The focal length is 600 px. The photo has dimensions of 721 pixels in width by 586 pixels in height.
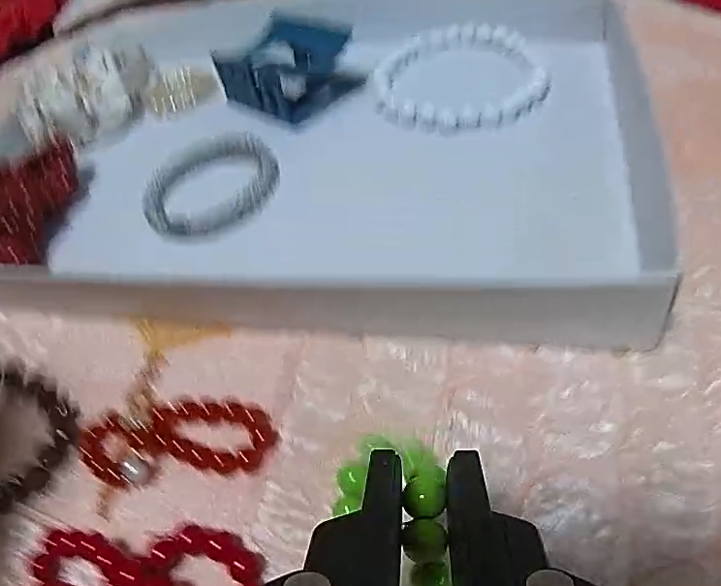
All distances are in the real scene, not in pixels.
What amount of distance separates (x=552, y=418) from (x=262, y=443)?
0.08 m

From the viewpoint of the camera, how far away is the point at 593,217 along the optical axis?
0.20 meters

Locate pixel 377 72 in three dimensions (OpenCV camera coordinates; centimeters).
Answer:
(0.7, -11.1, 28.7)

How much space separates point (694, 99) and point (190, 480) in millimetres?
268

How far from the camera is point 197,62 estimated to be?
34.9 centimetres

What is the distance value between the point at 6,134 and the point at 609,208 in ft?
1.06

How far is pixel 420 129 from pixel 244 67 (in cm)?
9.2

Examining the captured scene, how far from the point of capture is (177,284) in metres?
0.18

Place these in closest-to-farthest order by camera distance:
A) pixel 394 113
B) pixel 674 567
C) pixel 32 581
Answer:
pixel 674 567 → pixel 32 581 → pixel 394 113

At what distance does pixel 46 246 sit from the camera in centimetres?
25.2

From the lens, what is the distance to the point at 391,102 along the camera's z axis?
0.27 m

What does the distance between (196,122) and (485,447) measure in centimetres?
22.7

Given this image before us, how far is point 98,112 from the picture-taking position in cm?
29.6

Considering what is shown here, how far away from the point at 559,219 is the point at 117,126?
24.0 cm

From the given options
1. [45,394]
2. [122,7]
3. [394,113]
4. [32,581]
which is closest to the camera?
[32,581]

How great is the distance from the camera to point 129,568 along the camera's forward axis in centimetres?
14.8

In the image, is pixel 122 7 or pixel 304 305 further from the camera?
pixel 122 7

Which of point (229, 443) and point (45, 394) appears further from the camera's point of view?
point (45, 394)

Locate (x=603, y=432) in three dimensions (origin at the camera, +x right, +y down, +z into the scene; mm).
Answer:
(67, 38, 152)

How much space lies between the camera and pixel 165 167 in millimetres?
273

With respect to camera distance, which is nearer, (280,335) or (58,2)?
(280,335)

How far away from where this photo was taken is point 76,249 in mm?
248

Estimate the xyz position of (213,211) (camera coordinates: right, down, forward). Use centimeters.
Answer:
(-6.1, -3.4, 24.1)
